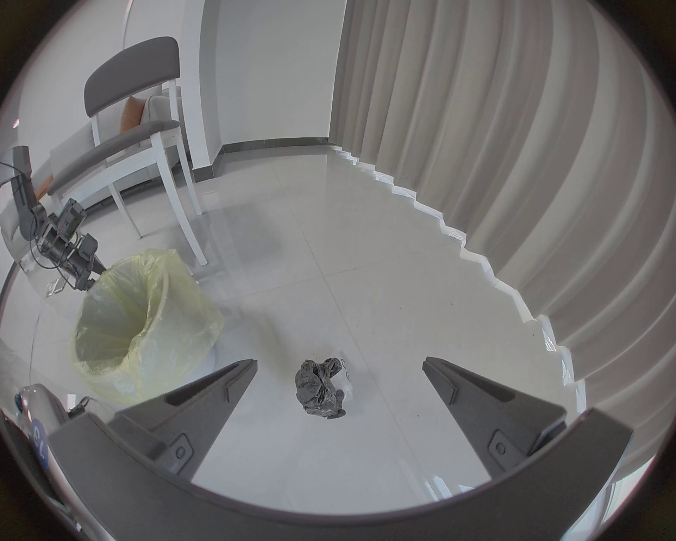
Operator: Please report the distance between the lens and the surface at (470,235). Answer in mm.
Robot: From the viewpoint of this photo, the surface at (470,235) is 693 mm away.
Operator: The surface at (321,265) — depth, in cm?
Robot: Measured from the camera, the surface at (321,265) is 63.9 cm away.
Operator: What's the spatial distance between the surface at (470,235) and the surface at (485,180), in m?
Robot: The Euclidean distance from the surface at (470,235) to the surface at (485,180) measures 0.266 m.
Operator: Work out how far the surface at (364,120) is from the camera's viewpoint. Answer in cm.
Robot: The surface at (364,120) is at a depth of 109.8 cm.
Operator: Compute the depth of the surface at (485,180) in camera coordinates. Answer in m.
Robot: The surface at (485,180) sits 0.616 m from the camera.
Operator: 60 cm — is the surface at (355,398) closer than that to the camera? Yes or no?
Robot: yes
